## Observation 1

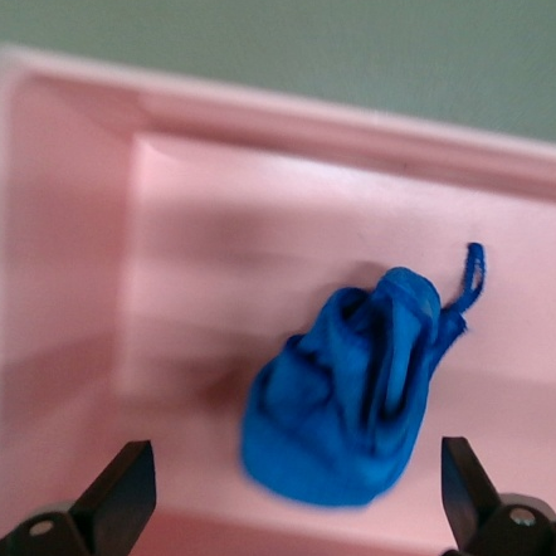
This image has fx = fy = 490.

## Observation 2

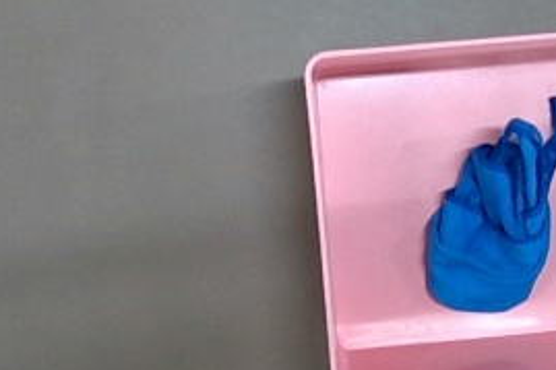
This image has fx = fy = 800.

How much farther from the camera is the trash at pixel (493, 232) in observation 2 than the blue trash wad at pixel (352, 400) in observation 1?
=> 0.379 m.
